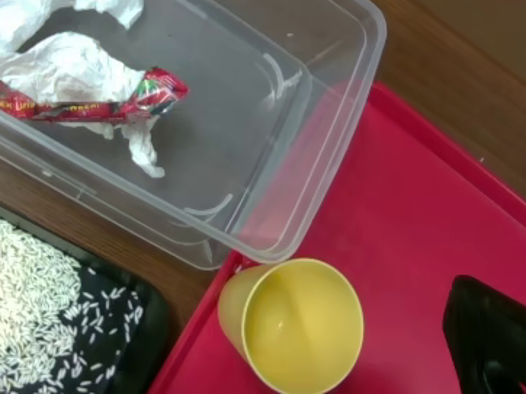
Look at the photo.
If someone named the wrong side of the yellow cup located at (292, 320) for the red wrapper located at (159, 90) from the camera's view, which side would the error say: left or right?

Right.

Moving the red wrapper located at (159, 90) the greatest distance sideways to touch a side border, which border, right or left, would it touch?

Right.

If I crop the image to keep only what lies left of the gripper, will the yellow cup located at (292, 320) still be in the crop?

No.

